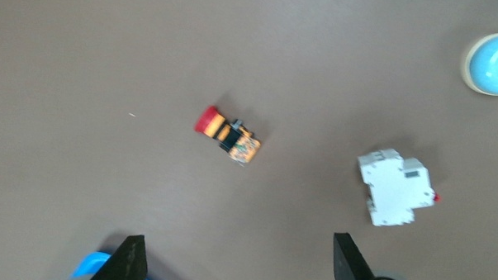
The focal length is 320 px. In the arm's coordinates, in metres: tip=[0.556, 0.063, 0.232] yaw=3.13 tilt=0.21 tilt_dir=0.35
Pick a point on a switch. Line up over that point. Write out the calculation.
Switch: at (230, 136)
Where the gripper would land: (287, 135)
Offset right in the picture ~ -0.065 m
Offset up in the picture ~ 0.004 m
Picture right, in the arm's axes = (cos(yaw), sin(yaw)) = (cos(3.13), sin(3.13)) = (-1.000, 0.012)
Picture up, in the arm's axes = (-sin(yaw), cos(yaw)) = (-0.012, -1.000)
Move = offset right * picture right + offset up * picture up = -0.065 * (-1.000, 0.012) + 0.004 * (-0.012, -1.000) = (0.065, -0.005) m
Goal = tip + move = (0.556, 0.063) + (0.065, -0.005) = (0.621, 0.058) m
Distance to move = sqrt(0.065**2 + (-0.005)**2) = 0.065 m
Already lined up (within 0.02 m)? 0.065 >= 0.02, so no
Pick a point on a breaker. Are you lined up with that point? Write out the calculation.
Breaker: at (396, 187)
Where the gripper would land: (287, 135)
Offset right in the picture ~ 0.124 m
Offset up in the picture ~ -0.048 m
Picture right, in the arm's axes = (cos(yaw), sin(yaw)) = (cos(3.13), sin(3.13)) = (-1.000, 0.012)
Picture up, in the arm's axes = (-sin(yaw), cos(yaw)) = (-0.012, -1.000)
Move = offset right * picture right + offset up * picture up = 0.124 * (-1.000, 0.012) + (-0.048) * (-0.012, -1.000) = (-0.123, 0.049) m
Goal = tip + move = (0.556, 0.063) + (-0.123, 0.049) = (0.433, 0.112) m
Distance to move = sqrt((-0.123)**2 + 0.049**2) = 0.132 m
Lined up (within 0.02 m)? 0.132 >= 0.02, so no
